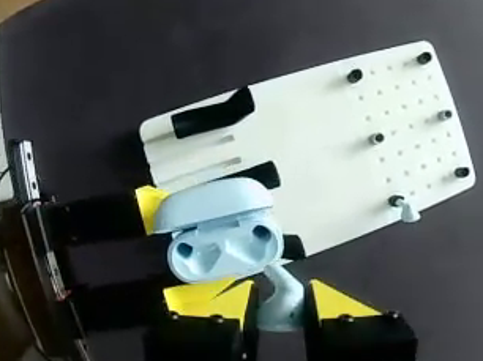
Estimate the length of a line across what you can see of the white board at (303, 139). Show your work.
Real span ≈ 15.8 cm
Endpoints: (283, 77), (337, 245)
Span in pixels = √((337 - 283)² + (245 - 77)²) = 176 px
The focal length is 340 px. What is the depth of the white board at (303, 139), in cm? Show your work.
Depth = focal length · real span / span in pixels = 340 · 15.8 / 176 = 30.5 cm
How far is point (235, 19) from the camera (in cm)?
29.6
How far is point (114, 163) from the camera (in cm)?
27.7
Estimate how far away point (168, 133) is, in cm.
27.6
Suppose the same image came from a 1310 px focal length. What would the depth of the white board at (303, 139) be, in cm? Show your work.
Depth = focal length · real span / span in pixels = 1310 · 15.8 / 176 = 117.6 cm
